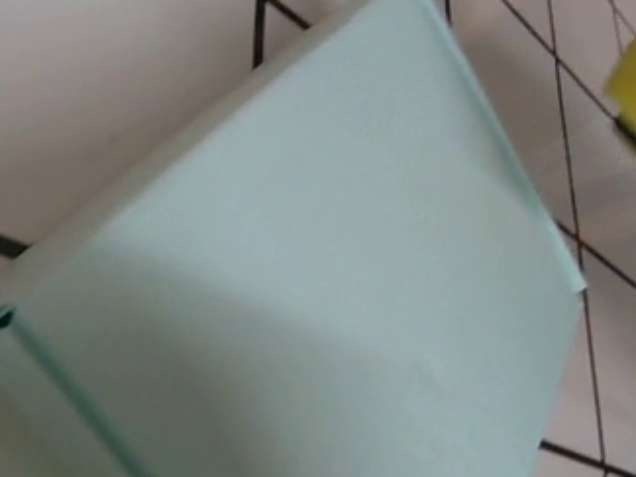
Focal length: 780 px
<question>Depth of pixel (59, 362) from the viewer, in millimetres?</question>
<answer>90 millimetres.</answer>
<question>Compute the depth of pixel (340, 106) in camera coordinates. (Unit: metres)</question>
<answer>0.156 metres.</answer>
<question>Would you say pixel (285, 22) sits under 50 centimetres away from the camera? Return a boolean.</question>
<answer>True</answer>
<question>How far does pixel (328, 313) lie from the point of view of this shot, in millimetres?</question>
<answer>133 millimetres.</answer>
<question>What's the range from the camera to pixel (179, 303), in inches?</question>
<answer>4.2 inches.</answer>
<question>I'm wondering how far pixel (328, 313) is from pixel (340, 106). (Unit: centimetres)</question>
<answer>4.5 centimetres.</answer>
